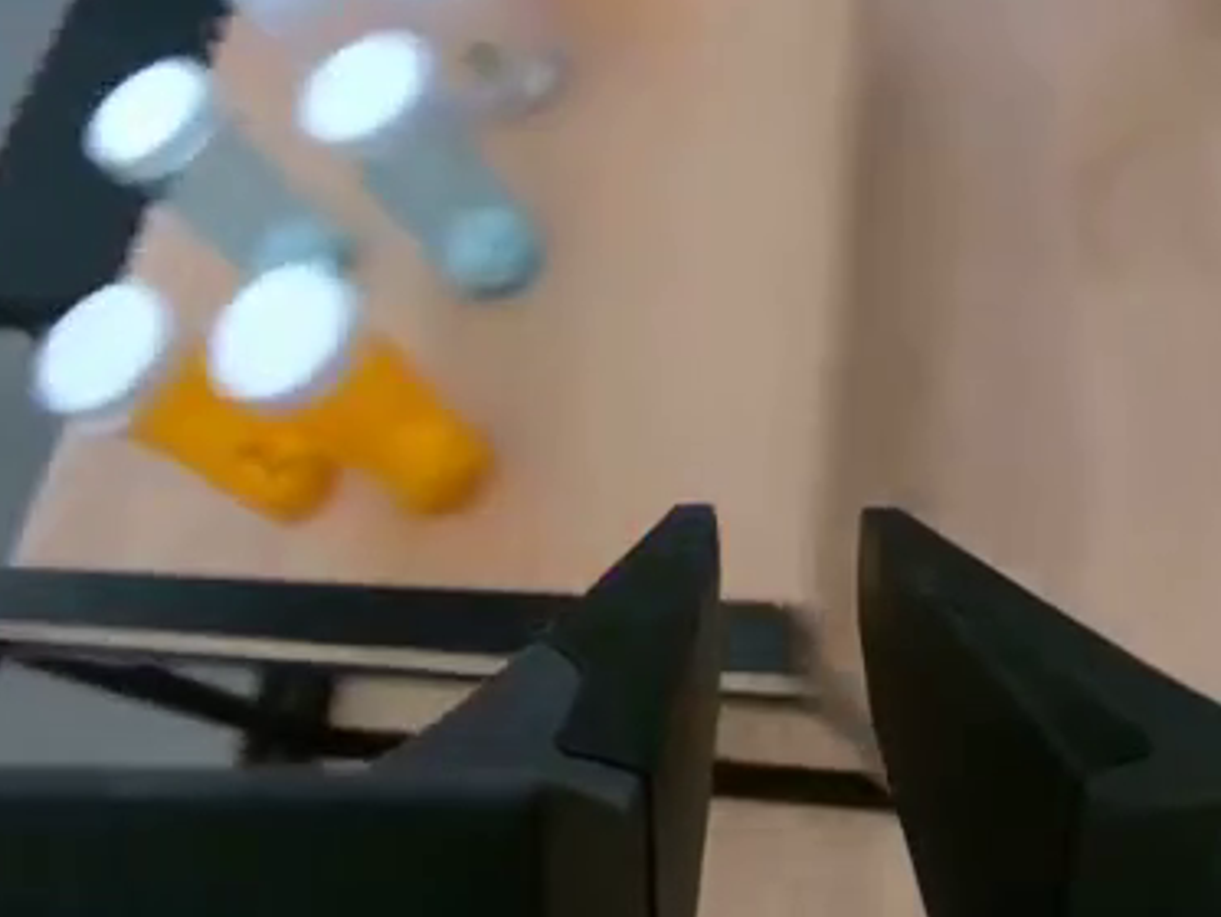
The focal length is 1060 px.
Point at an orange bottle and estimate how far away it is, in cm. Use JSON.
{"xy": [122, 381], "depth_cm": 18.0}
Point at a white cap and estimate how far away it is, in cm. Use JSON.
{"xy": [289, 322], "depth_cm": 17.3}
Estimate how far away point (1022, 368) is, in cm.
35.7
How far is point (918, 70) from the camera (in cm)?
42.8
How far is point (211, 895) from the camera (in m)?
0.04
